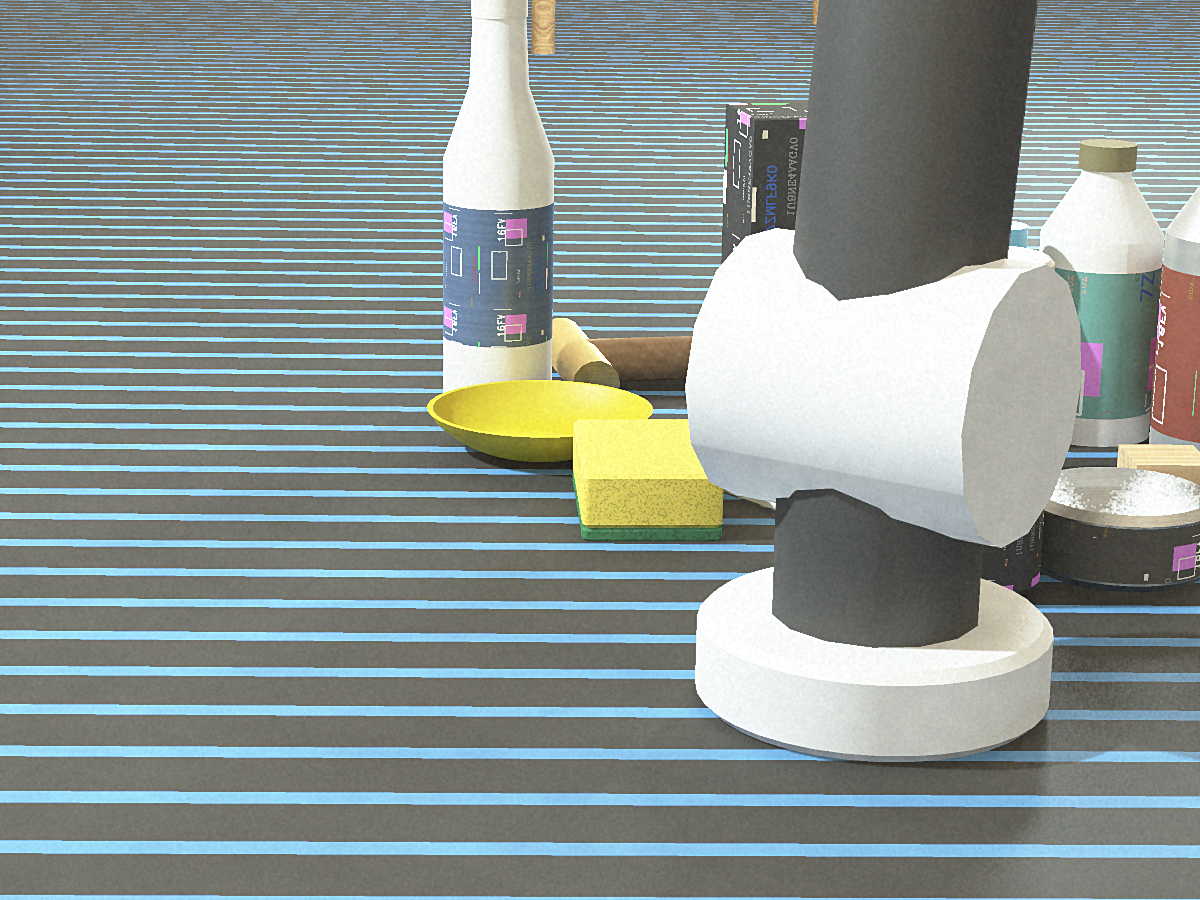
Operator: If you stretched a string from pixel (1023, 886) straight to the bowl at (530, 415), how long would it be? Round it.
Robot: 2 feet
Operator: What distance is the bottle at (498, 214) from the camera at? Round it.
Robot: 4 feet
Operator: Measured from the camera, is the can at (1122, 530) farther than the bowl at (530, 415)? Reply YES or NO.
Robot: NO
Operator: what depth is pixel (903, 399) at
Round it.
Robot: 3 feet
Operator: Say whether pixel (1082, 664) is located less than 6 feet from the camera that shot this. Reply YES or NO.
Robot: YES
